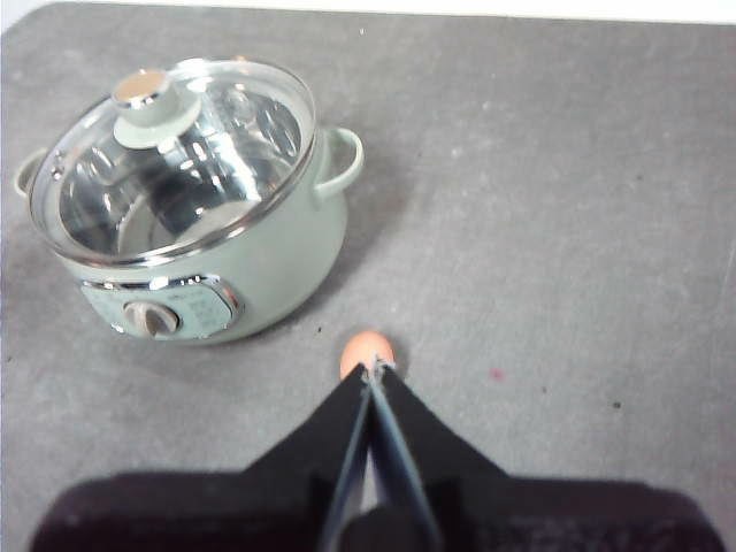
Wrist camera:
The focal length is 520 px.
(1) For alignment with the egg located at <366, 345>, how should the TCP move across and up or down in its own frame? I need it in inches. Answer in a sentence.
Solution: To line the gripper up with the egg located at <366, 345> in its own frame, it should move 0.3 in to the left and 5.0 in down.
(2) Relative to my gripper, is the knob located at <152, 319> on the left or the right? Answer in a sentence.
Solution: The knob located at <152, 319> lies to the gripper's left.
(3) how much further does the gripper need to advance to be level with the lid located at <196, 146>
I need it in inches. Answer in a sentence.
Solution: Depth-wise, along the approach, the lid located at <196, 146> lies in front of the fingers by 15.4 in.
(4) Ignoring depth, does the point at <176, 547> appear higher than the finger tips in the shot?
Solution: No.
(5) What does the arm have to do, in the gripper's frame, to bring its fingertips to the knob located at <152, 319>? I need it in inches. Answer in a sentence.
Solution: The TCP reaches the knob located at <152, 319> after a tool-frame translation of 6.6 in to the left, 3.9 in down and 9.3 in forward.
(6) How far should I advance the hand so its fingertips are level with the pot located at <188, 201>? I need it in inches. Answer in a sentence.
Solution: Looking down the gripper's axis, the fingertips are behind the pot located at <188, 201> by 15.8 in.
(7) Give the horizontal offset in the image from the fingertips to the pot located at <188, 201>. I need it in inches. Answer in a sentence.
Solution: Relative to the jaws, the side-to-side position of the pot located at <188, 201> is 7.5 in to the left.
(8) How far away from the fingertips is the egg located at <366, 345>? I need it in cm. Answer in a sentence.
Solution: The straight-line distance between the gripper tips and the egg located at <366, 345> is 27.5 cm.
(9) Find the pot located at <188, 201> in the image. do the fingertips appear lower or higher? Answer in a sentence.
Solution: In the image, the fingertips appear lower than the pot located at <188, 201>.
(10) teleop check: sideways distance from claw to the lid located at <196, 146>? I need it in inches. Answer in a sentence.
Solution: The left-right offset of the lid located at <196, 146> with respect to the end effector is 6.8 in to the left.
